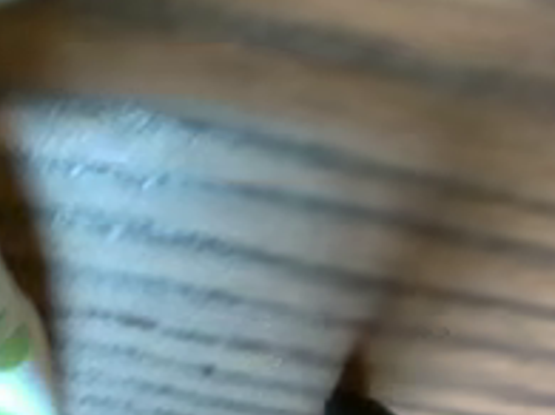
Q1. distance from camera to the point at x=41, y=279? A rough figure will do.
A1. 0.08 meters

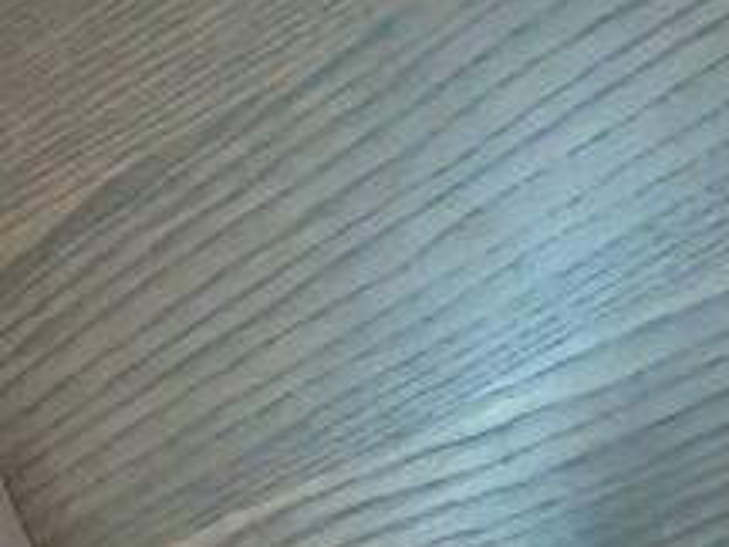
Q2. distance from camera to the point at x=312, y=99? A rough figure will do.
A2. 0.36 meters

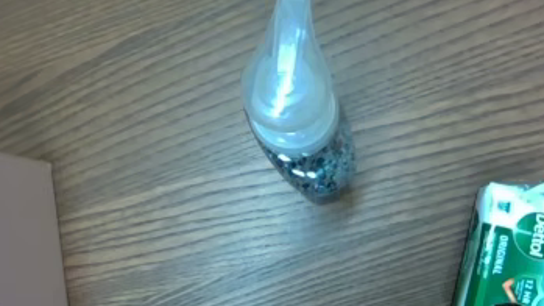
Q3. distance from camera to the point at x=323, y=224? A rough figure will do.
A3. 0.35 meters

